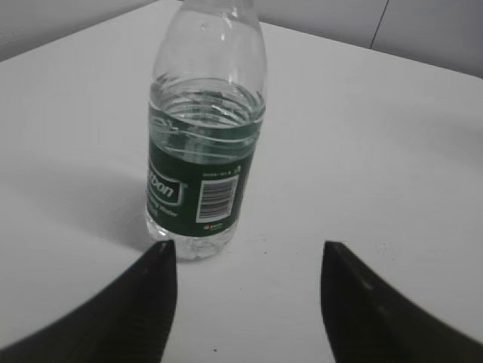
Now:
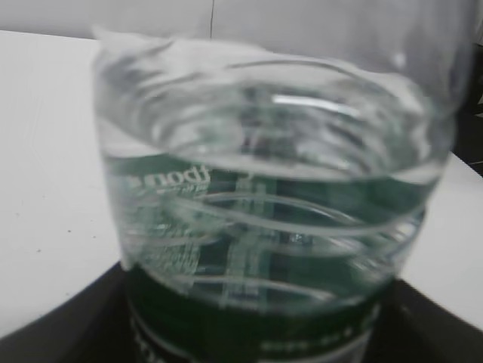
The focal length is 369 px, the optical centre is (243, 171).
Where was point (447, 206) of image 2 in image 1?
out of view
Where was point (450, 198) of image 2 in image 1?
out of view
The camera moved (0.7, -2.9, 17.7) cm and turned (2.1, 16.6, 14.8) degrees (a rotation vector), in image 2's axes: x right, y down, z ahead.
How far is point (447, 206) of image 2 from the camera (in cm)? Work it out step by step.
In image 1: out of view, so can't triangulate
Depth ≈ 23.1 cm
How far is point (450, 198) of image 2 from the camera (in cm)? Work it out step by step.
In image 1: out of view, so can't triangulate
Depth ≈ 24.1 cm
